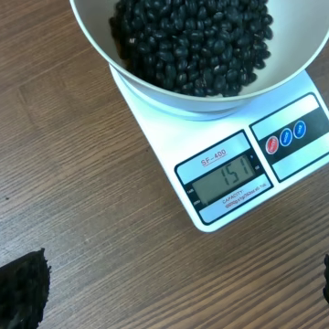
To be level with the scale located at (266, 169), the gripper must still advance 6 in.
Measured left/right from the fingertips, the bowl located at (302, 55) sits 3 in to the right.
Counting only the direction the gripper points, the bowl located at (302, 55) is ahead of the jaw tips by 5 in.
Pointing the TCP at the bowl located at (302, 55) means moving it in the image up.
